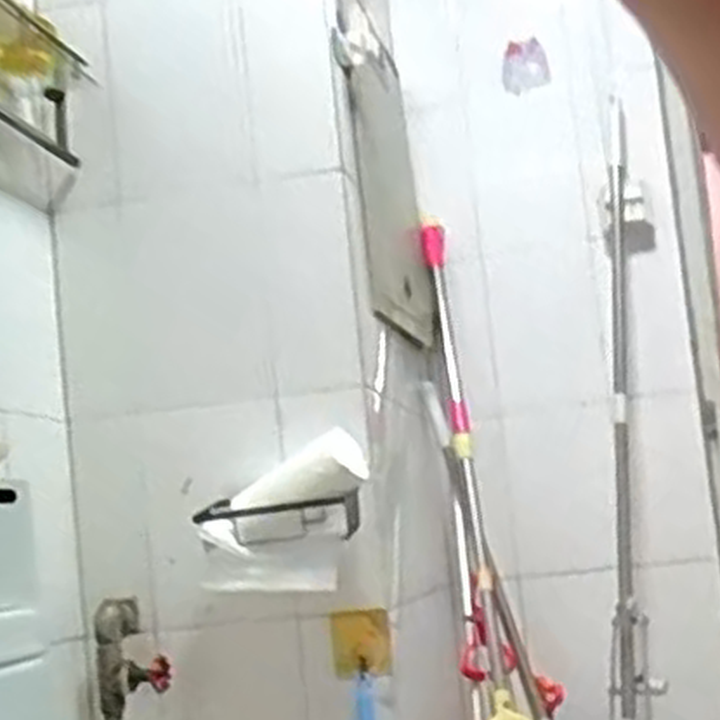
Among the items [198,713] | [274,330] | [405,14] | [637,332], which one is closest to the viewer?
[198,713]

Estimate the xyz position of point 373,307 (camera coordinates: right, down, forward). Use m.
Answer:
(0.024, -0.077, 1.666)

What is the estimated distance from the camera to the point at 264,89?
1.582 meters

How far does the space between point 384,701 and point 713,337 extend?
101.2 cm

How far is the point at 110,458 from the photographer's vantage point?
1565 millimetres

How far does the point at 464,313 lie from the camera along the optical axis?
2.092 metres

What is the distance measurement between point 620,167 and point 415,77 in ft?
1.448

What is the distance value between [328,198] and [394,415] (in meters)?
0.401

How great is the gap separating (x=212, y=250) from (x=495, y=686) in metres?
0.826

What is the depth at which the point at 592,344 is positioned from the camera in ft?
7.157

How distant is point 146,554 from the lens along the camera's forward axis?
1.533 metres

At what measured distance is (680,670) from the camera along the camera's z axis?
1785 mm

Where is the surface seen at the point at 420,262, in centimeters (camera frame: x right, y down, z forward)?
(12.0, -18.3, 209.1)

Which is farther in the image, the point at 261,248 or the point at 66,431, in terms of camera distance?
the point at 261,248

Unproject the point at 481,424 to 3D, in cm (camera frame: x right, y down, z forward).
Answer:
(23.7, 12.6, 205.7)

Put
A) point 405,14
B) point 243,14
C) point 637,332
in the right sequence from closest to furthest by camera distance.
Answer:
point 243,14 < point 637,332 < point 405,14

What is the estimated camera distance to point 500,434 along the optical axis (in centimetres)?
206.5

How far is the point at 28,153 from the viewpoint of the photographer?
161.0cm

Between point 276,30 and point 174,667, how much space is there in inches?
36.10

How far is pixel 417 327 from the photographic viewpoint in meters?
2.018

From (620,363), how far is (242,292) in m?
0.666

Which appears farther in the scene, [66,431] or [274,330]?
[274,330]
